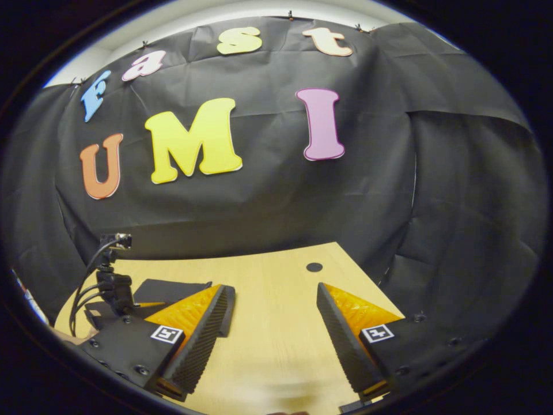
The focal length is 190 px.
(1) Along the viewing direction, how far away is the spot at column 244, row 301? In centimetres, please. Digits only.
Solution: 50.7
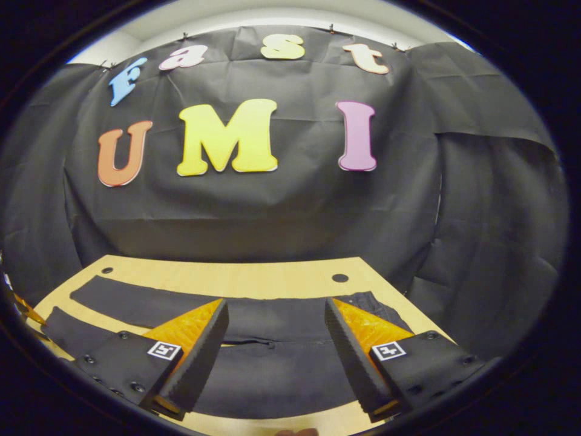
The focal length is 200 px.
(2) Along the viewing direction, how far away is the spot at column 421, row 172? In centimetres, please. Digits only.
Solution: 71.0
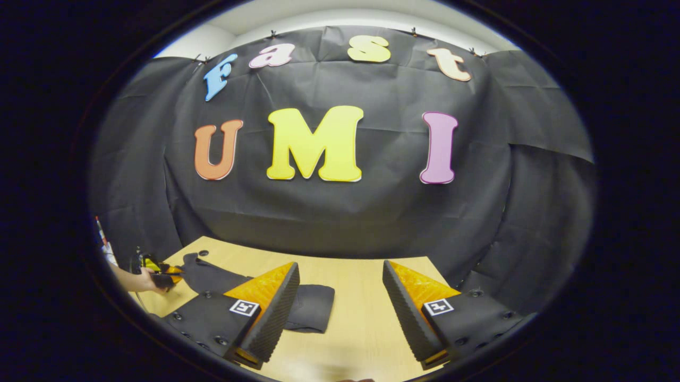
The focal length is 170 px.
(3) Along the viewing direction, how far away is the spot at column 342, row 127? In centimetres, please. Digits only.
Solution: 63.0
